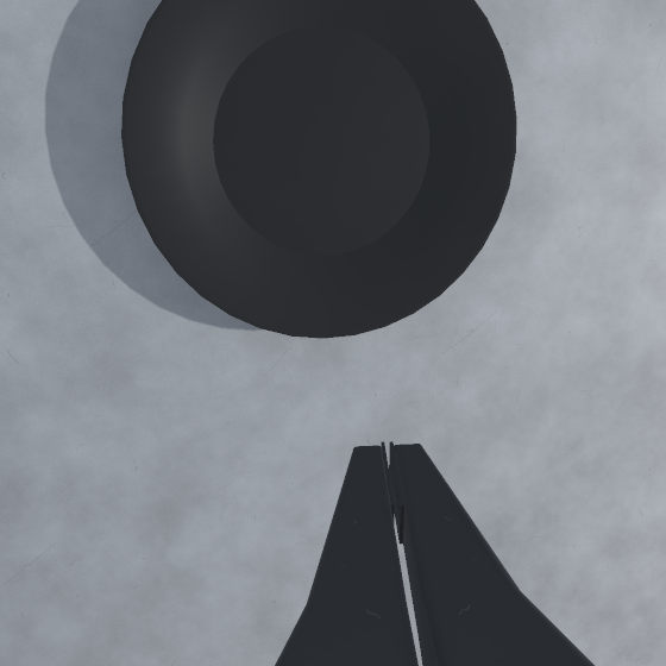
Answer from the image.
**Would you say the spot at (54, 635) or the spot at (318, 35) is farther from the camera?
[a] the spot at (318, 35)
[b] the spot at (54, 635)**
[b]

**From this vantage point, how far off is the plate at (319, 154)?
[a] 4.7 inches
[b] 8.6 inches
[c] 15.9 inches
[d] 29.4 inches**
[c]

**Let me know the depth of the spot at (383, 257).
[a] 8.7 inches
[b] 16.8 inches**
[b]

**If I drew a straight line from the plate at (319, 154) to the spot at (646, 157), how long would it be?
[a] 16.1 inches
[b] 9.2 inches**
[b]

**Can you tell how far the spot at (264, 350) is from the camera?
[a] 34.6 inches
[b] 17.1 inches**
[b]

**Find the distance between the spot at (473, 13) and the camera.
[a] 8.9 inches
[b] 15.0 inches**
[b]

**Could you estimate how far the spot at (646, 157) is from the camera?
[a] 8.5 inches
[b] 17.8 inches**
[b]

